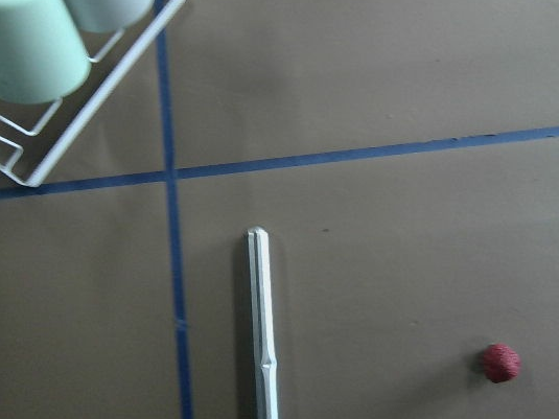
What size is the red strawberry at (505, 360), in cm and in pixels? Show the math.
Actual span: about 3.1 cm
Edge pixels: (483, 369), (518, 356)
Apparent span = sqrt((518 - 483)^2 + (369 - 356)^2) = 37 px
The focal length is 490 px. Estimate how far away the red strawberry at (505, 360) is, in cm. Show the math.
Depth = focal length * actual span / apparent span = 490 * 3.1 / 37 = 41.1 cm
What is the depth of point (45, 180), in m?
0.44
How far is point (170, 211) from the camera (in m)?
0.44
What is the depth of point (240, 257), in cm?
43.3
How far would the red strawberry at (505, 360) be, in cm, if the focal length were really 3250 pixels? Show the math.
Depth = focal length * actual span / apparent span = 3250 * 3.1 / 37 = 272.3 cm
